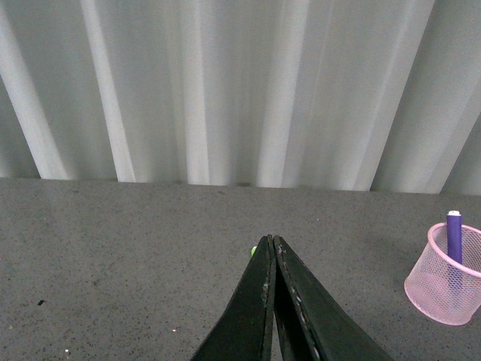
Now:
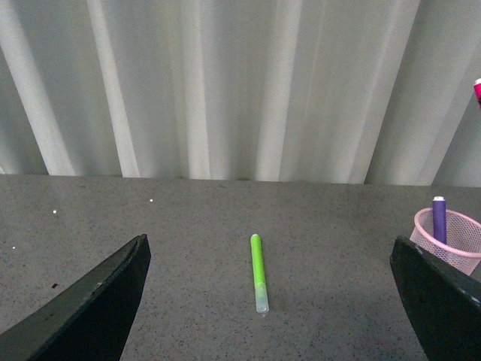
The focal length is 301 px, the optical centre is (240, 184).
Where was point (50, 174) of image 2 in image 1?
[42, 177]
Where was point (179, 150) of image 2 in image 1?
[177, 154]
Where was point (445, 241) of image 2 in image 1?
[460, 260]
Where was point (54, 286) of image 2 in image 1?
[40, 303]
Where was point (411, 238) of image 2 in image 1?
[423, 255]
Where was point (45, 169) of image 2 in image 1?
[37, 172]
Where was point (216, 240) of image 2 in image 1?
[215, 252]
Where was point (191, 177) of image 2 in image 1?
[189, 182]
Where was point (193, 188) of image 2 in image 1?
[191, 194]
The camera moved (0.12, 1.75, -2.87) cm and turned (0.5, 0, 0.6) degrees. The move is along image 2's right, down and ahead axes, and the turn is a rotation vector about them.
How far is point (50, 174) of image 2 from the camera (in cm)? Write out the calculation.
Match in image 1: (42, 177)
Lens distortion: small
Corrected for the turn = (42, 177) rotated by (-0.5, 0, -0.6) degrees = (42, 182)
Disparity in x = 42 - 50 = -8 px, too small to triangulate
Depth by eye ~ 65.0 cm
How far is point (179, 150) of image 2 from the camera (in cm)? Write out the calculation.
Match in image 1: (177, 154)
Lens distortion: small
Corrected for the turn = (177, 154) rotated by (-0.5, 0, -0.6) degrees = (177, 157)
Disparity in y = 157 - 150 = 7 px, too small to triangulate
Depth by eye ~ 67.3 cm
